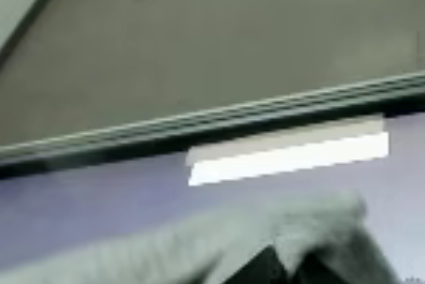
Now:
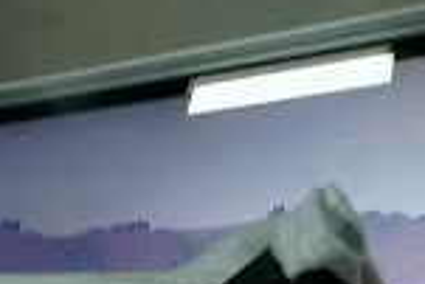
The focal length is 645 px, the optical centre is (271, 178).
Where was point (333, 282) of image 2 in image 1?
on the gripper
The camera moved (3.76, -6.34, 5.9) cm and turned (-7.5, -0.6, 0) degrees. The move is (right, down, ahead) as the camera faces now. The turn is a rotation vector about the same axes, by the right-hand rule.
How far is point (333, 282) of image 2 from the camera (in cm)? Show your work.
Match in image 1: it moves with the camera, so can't triangulate
Estimated depth ≈ 13.9 cm
